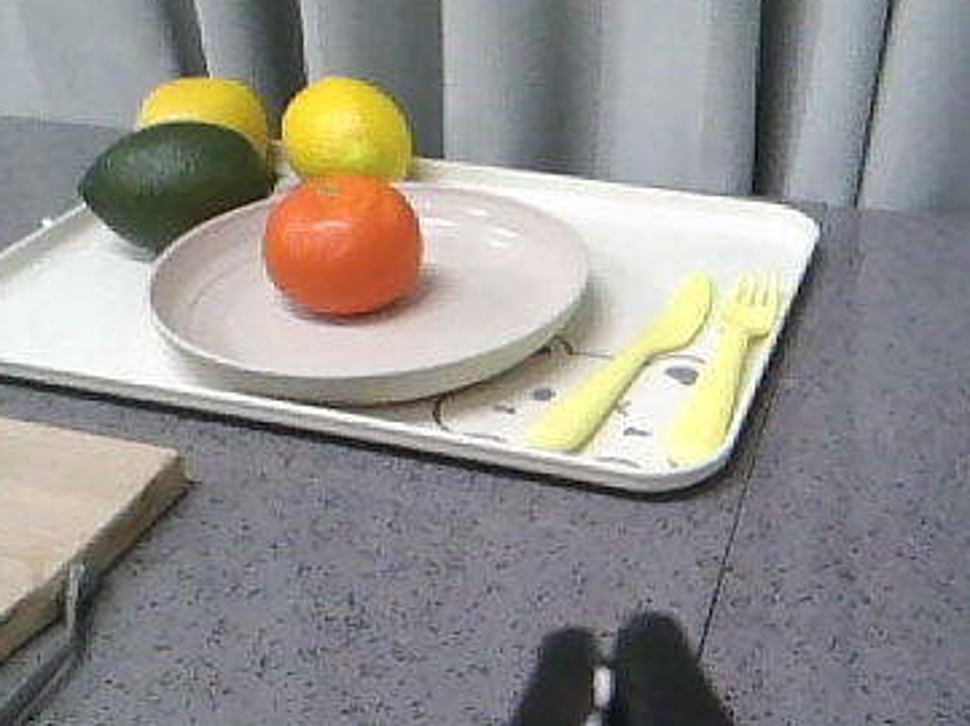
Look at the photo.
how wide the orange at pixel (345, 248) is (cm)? Around 6.9 centimeters
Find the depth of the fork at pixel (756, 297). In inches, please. Around 24.7 inches
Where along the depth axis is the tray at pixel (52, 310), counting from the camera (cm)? Around 62.5 centimeters
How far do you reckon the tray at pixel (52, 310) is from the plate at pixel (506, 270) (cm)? Around 21.5 centimeters
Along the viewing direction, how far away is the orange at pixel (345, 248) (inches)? Around 22.9 inches
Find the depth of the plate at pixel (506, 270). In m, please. Around 0.665 meters
